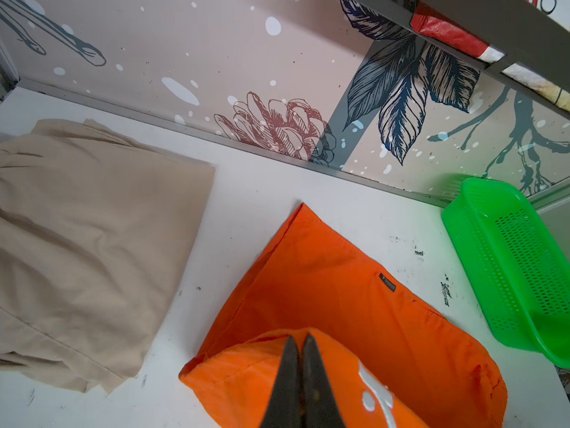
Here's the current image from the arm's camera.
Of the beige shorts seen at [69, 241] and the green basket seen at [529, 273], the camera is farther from the green basket.
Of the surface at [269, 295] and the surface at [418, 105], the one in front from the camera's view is the surface at [269, 295].
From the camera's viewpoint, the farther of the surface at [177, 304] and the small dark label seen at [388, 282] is the small dark label seen at [388, 282].
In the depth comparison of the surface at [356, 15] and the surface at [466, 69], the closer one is the surface at [356, 15].
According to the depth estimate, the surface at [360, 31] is 35.3 centimeters from the camera.
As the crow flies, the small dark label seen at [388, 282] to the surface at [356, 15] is 42.3 centimeters.
